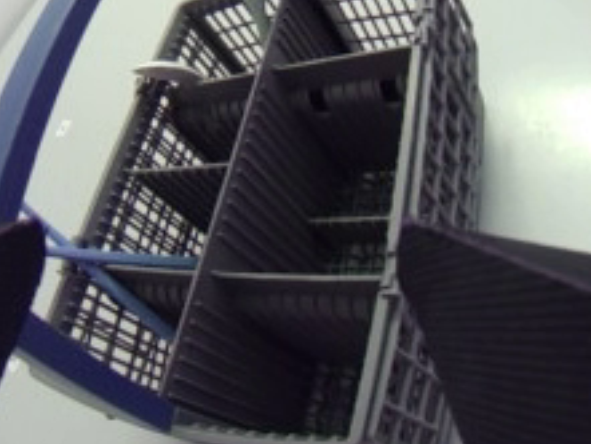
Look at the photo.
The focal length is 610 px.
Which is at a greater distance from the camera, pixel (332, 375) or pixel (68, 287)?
Pixel (332, 375)
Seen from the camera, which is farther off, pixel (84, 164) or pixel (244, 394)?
Pixel (84, 164)
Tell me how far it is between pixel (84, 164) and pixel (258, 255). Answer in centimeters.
Approx. 30.4 centimeters
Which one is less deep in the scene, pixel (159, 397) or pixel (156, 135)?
Pixel (159, 397)
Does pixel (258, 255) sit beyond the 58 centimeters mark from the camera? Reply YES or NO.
NO
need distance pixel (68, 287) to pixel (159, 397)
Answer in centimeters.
Approx. 8.9 centimeters
